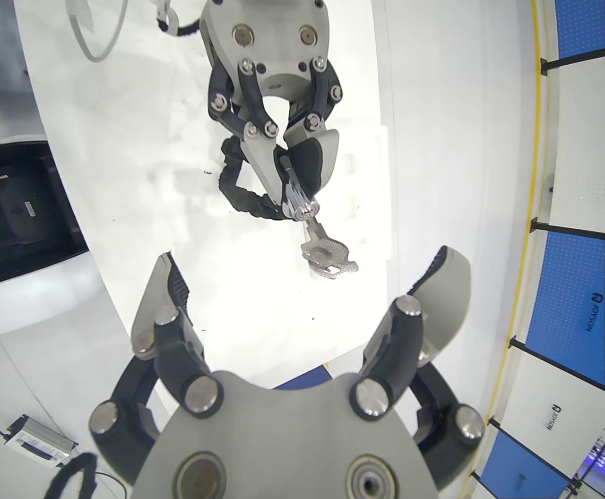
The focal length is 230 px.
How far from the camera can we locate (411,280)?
1.576m

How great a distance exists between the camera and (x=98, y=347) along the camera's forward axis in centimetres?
92.3

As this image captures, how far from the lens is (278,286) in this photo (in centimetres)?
50.1

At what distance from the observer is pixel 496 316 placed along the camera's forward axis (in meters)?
2.230

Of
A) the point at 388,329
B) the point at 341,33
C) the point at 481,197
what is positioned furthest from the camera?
the point at 481,197

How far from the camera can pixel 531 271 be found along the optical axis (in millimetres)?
2340

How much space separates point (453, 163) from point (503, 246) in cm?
116.0

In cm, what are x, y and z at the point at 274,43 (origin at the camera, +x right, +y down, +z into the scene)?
(-1.1, -11.8, 12.8)

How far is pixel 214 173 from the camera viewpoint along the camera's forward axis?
399 millimetres

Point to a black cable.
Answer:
(241, 193)

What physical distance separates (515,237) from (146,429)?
9.747ft

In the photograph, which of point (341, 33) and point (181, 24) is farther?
point (341, 33)

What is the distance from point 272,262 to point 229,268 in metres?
0.088

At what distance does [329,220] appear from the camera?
47.2 cm

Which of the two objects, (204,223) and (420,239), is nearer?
(204,223)

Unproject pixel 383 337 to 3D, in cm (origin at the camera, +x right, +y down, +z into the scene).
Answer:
(3.1, 3.4, 7.8)

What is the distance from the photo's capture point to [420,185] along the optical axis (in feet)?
4.665

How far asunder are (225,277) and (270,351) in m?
0.221
